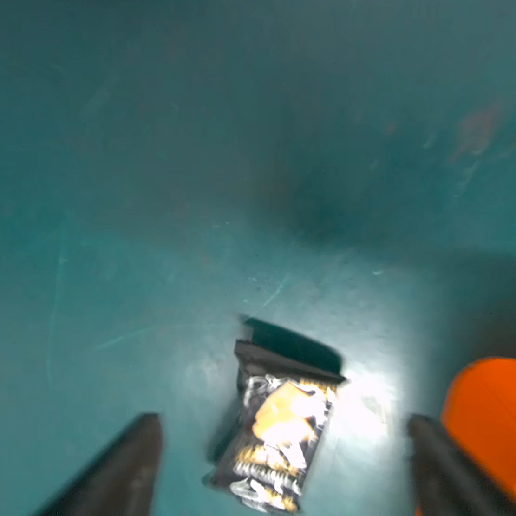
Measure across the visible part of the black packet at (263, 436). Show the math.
Actual size ~ 6.7 cm
Endpoints: (241, 501), (291, 359)
Size in the image = sqrt((291 - 241)**2 + (501 - 359)**2) = 151 px
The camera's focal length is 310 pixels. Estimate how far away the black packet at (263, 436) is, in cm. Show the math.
Distance = focal length * actual size / size in the image = 310 * 6.7 / 151 = 13.8 cm
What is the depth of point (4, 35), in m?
0.133
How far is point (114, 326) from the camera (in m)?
0.156
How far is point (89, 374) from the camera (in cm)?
16.3
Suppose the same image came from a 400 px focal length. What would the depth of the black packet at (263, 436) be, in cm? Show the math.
Distance = focal length * actual size / size in the image = 400 * 6.7 / 151 = 17.7 cm
